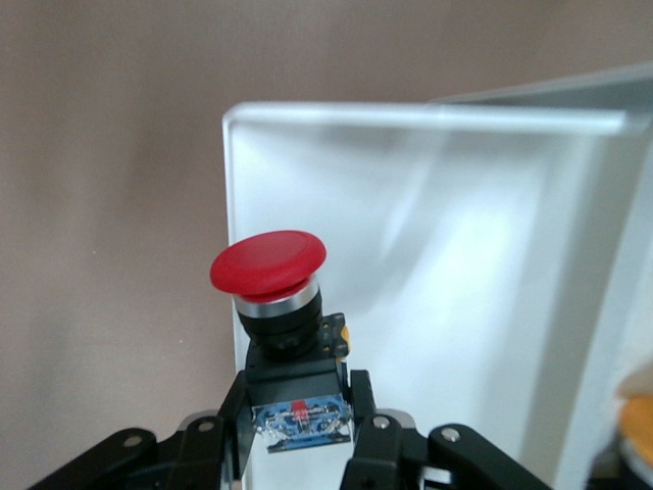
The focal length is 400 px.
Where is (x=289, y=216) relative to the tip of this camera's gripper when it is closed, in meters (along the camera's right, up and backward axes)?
(-0.011, 0.076, -0.053)

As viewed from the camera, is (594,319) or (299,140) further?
(594,319)

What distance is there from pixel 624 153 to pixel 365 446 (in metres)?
0.218

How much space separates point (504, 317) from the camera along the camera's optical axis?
250 millimetres

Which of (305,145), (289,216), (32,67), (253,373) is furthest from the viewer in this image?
(32,67)

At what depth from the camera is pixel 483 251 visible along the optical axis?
225 millimetres

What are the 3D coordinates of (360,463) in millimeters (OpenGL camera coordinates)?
(7, -50, -91)

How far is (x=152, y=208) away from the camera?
327mm

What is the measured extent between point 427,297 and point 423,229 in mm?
49

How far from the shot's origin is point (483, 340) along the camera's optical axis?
10.05 inches

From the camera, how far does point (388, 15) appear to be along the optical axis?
11.67 inches

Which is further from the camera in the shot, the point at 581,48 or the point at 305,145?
the point at 581,48

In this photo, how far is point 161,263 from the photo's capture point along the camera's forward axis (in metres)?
0.344

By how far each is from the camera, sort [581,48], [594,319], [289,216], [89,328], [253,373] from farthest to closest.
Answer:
[89,328], [581,48], [594,319], [289,216], [253,373]

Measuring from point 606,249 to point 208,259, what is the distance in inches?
11.64

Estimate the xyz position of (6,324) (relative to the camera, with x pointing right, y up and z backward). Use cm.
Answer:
(-28.9, -6.9, -35.1)

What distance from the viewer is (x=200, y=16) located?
28.5cm

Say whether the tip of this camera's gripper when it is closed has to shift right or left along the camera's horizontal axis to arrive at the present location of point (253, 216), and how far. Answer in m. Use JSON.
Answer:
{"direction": "left", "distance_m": 0.031}

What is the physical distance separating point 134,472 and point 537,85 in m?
0.345

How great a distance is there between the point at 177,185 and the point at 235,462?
0.252 m

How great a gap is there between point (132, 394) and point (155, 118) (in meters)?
0.265

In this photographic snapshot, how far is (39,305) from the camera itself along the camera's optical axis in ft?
1.139

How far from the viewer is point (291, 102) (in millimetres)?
311

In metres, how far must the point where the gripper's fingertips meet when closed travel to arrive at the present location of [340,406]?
0.028

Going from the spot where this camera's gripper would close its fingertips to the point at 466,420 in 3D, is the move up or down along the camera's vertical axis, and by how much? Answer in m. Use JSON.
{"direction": "down", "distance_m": 0.058}

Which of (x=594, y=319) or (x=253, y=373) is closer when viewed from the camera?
(x=253, y=373)

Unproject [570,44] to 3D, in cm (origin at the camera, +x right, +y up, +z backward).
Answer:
(19.4, 16.2, -31.4)
